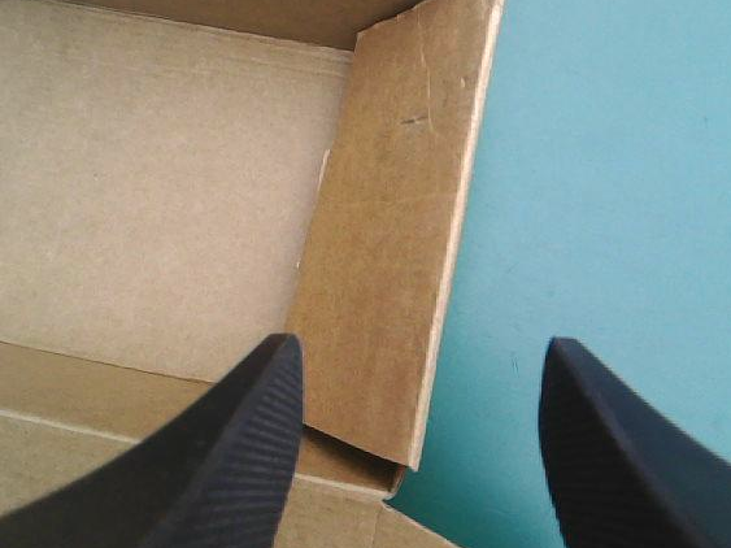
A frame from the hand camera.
In the wrist view, how should the gripper be shifted to sit in line with the box at pixel column 240, row 113 in cm? Number only. Use signs: + is right and down.

(-9.3, -0.3)

Can you tell how far the box at pixel column 240, row 113 is from the camera in cm? Number only.

33.7

